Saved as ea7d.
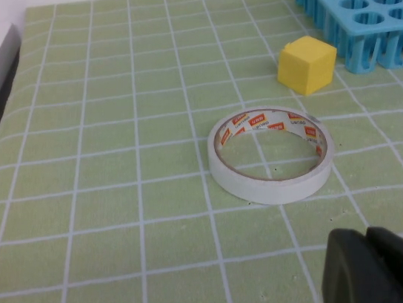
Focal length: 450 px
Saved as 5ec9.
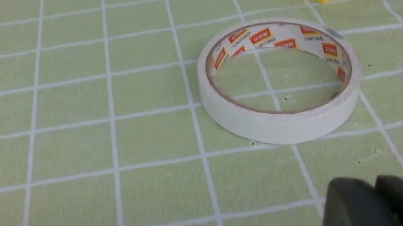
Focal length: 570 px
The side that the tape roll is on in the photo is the right.
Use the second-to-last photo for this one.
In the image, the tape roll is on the right.
